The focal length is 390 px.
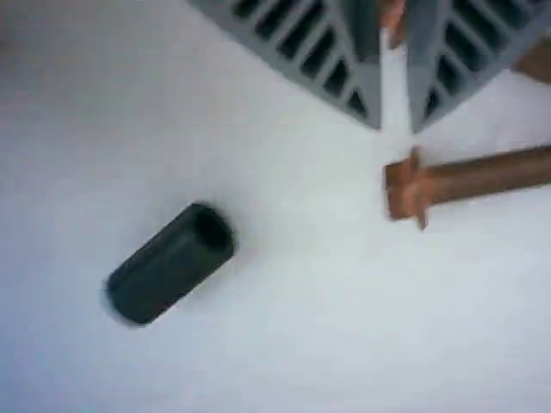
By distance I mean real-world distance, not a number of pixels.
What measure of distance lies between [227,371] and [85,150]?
0.155 meters

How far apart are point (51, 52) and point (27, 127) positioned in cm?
4.7

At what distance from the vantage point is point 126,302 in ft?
0.557

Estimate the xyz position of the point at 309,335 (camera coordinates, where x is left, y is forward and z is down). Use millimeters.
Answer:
(-17, 194, 64)

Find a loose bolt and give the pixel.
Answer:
(465,177)

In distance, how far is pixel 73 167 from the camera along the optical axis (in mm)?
236

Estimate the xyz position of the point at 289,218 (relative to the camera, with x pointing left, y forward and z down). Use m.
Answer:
(-0.009, 0.233, 0.007)

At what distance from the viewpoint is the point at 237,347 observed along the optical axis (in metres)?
0.189

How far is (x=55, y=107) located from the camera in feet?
0.762

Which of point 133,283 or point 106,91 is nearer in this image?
point 133,283

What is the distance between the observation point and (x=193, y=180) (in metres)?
0.242

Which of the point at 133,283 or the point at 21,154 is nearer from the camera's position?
the point at 133,283

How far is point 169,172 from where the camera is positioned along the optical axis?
0.241 m

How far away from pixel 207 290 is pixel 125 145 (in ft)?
0.345

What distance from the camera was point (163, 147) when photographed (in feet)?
0.793

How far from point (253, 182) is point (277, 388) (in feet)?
0.390

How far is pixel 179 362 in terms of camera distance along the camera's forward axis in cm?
18.4
